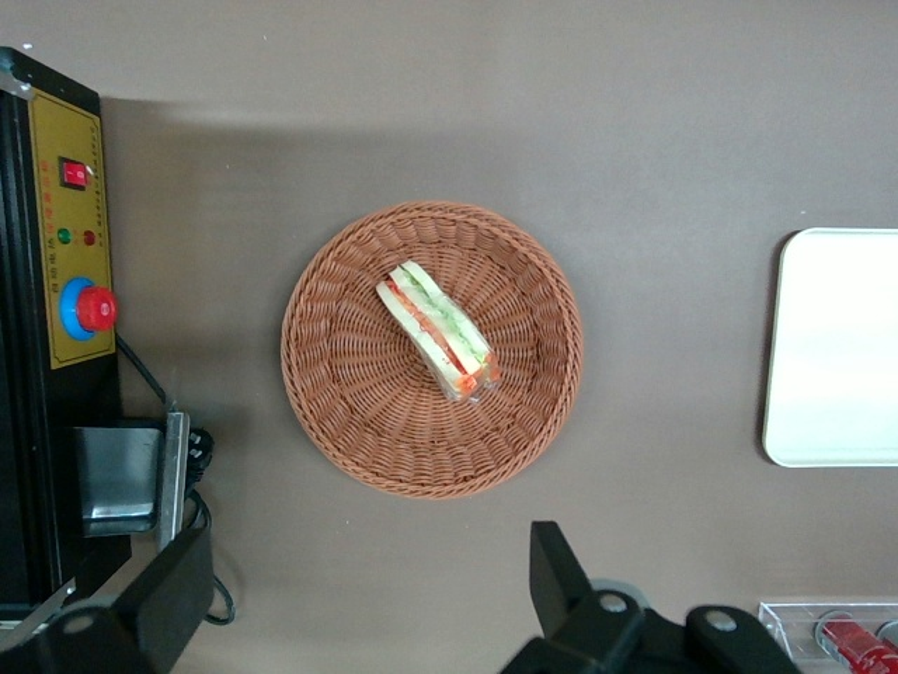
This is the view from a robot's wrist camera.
the round reddish-brown basket width (real)	29.2 centimeters
estimated depth of the sandwich	47.6 centimeters
estimated depth of the cream tray	59.9 centimeters
estimated 3D distance, the cream tray @ (x=841, y=351) to the yellow panel @ (x=68, y=226)	78.7 centimeters
